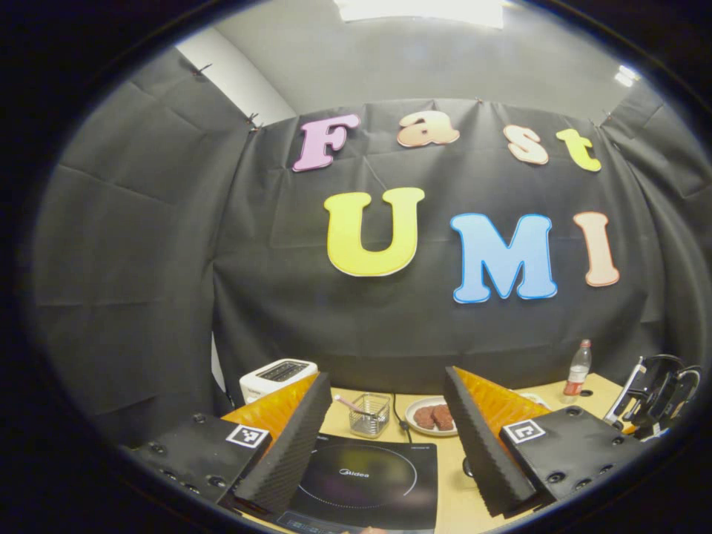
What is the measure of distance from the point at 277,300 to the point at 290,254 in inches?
7.67

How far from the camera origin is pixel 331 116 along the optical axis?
1.062 m

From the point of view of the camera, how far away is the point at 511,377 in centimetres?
59.0

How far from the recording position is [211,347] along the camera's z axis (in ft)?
2.532

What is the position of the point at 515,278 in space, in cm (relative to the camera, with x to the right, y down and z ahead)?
(50.8, 4.1, 63.8)

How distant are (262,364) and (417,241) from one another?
31.43 inches

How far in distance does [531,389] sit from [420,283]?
0.592 m

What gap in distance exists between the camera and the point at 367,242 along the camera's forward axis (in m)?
0.795

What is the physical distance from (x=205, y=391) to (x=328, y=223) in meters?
0.892

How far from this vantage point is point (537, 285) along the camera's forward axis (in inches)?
24.19

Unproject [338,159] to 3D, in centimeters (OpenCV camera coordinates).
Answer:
(-8.5, -53.1, 93.4)

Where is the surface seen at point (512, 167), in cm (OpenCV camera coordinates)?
(60.2, -45.3, 71.1)

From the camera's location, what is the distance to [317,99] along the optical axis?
7.250 ft

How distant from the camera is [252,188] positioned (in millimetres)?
1019

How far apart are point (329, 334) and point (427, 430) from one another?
472 mm

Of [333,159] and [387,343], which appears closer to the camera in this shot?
[387,343]

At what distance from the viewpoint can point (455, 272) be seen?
69.6 centimetres

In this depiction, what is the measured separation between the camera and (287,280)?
82.6cm

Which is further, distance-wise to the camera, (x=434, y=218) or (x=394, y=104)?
(x=394, y=104)

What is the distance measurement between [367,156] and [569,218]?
869mm
